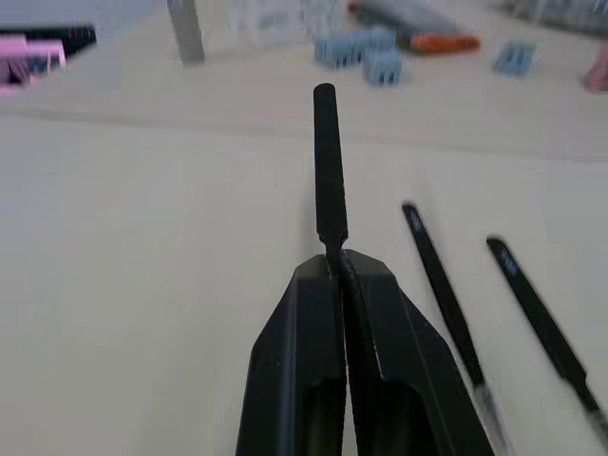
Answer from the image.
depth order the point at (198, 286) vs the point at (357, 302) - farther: The point at (198, 286)
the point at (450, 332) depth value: 12.9 centimeters
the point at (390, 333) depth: 6.4 centimeters
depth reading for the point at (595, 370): 11.6 centimeters
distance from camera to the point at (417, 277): 14.6 centimeters
